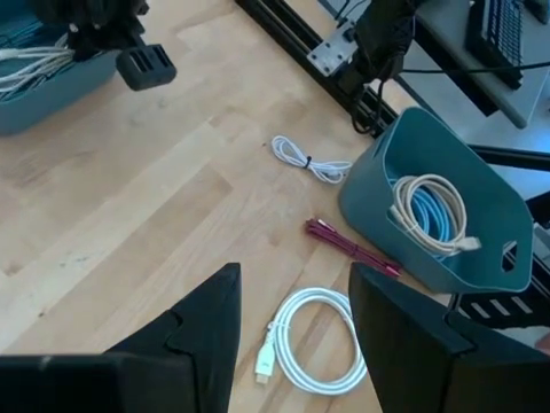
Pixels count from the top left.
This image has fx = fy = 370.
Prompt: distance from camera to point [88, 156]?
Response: 0.419 metres

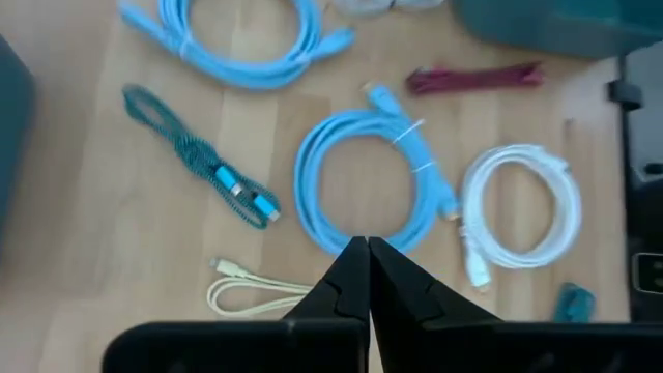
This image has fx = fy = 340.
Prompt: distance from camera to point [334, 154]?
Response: 0.308 metres

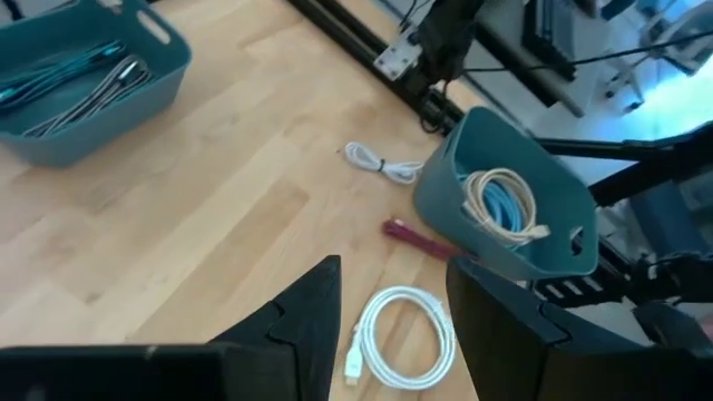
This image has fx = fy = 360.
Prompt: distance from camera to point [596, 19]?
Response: 1.123 metres

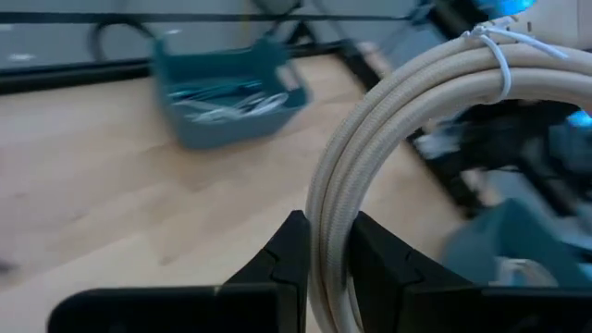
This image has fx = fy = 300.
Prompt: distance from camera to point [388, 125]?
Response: 0.092 metres

